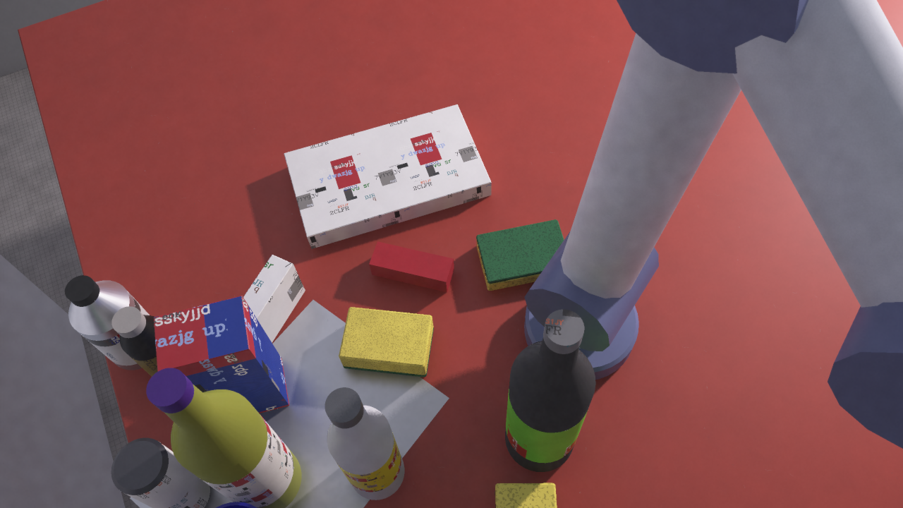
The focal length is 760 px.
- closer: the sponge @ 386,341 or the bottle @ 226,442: The bottle.
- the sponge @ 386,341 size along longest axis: 101 millimeters.
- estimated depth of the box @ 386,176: 984 millimeters.
